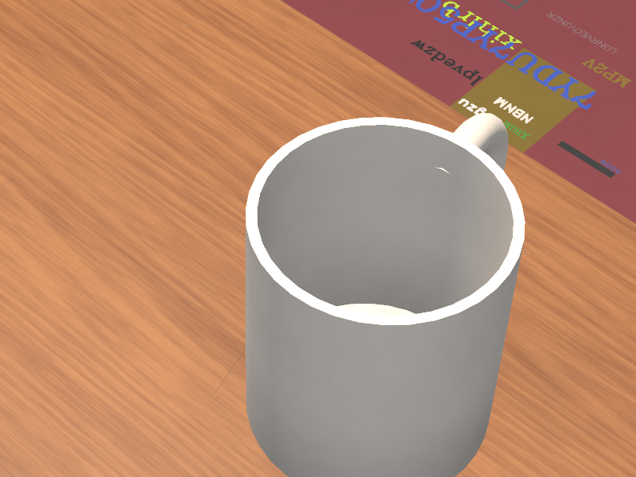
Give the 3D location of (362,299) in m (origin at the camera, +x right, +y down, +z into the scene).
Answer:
(0.014, 0.019, 0.509)

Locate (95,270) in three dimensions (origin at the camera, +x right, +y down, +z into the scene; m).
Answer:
(-0.071, 0.010, 0.522)

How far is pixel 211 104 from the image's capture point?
0.574 m

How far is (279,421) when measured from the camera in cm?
45.7

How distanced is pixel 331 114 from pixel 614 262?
0.113 m

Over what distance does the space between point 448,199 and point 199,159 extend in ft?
0.396

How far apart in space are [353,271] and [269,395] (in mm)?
62

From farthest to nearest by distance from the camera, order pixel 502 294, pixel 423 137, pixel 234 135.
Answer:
pixel 234 135 > pixel 423 137 > pixel 502 294

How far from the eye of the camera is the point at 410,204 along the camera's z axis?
1.556 feet

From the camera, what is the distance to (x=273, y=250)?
466 millimetres

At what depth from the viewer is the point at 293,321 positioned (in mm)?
418

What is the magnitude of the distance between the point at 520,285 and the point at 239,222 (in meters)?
0.094

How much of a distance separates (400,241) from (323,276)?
0.027 m

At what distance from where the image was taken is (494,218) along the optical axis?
44.9cm

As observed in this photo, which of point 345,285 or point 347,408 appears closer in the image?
point 347,408

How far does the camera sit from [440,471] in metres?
0.465

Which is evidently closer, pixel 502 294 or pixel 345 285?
pixel 502 294

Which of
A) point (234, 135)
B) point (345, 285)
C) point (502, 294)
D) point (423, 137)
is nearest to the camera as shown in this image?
point (502, 294)

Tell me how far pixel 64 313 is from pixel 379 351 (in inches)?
5.32

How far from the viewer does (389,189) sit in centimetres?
47.1

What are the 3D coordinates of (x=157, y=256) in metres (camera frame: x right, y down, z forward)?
(-0.052, 0.006, 0.526)

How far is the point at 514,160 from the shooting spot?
1.837 feet
